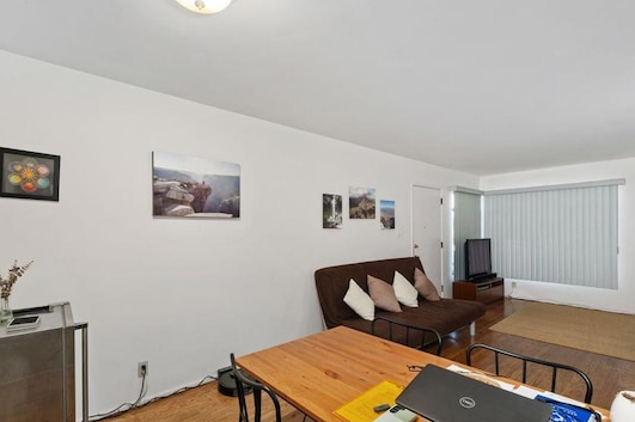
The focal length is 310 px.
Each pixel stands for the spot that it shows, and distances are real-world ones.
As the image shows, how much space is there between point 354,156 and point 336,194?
61 cm

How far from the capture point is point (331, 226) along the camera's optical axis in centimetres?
363

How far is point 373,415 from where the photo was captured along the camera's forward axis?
107 cm

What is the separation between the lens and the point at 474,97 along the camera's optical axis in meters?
2.71

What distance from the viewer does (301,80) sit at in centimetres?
228

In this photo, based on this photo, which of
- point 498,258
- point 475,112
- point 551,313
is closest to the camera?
point 475,112

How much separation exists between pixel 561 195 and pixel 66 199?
22.8ft

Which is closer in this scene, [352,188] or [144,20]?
[144,20]

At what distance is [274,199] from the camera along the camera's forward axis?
308 centimetres

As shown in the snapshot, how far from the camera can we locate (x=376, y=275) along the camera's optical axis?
3.88 m

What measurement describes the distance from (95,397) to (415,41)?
3.03m

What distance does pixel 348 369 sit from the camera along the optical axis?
1.43 m

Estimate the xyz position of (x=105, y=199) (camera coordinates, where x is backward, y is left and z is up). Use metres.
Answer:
(-2.07, 1.48, 0.08)

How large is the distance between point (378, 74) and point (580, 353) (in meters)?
3.70

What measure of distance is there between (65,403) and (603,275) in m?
6.99

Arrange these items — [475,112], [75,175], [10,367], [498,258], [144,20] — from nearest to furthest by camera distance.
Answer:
[10,367]
[144,20]
[75,175]
[475,112]
[498,258]

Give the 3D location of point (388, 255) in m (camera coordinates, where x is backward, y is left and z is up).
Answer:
(-4.44, -0.96, -0.63)

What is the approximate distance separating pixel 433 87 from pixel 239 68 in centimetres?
144

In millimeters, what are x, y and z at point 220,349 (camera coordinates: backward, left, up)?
(-2622, 853, -1214)

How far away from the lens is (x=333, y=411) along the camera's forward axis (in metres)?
1.09

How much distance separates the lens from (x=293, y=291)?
126 inches

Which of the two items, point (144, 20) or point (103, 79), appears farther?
point (103, 79)

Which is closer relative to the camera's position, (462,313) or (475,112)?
(475,112)
